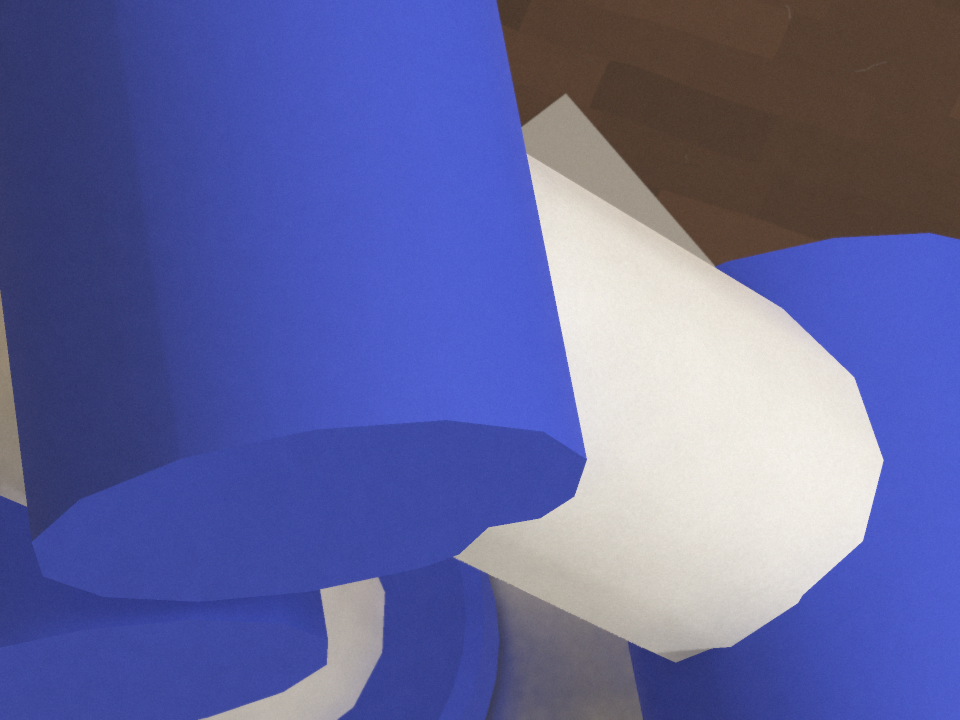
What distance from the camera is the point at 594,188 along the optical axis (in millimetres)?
725

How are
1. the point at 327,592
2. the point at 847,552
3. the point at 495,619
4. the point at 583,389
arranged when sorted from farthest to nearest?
1. the point at 495,619
2. the point at 327,592
3. the point at 847,552
4. the point at 583,389

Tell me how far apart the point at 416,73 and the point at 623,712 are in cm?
30.7

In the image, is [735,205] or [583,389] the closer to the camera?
[583,389]

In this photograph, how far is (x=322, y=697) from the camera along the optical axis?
63.2cm

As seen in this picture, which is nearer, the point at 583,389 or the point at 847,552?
the point at 583,389

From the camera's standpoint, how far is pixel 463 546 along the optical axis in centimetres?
45.1

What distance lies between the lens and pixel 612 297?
43.7 centimetres

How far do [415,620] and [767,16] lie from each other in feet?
0.656

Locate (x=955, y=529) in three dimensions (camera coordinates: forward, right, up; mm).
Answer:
(472, 84, -30)

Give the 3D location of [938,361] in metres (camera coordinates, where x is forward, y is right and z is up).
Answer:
(0.484, 0.083, 0.000)

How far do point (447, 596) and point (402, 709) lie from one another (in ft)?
0.099

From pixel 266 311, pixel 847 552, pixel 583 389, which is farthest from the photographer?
pixel 847 552

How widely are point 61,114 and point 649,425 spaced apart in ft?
0.359

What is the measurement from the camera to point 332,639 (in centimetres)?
61.3

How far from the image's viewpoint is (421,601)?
66.0 centimetres

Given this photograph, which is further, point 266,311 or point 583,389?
point 583,389

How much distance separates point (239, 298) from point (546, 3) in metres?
0.374

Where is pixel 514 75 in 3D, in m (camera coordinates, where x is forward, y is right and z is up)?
(0.739, 0.010, 0.079)

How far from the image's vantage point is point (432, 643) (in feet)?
2.155

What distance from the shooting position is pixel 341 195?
0.393 m

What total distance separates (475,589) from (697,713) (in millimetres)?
187

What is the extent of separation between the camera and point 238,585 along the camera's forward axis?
17.67 inches
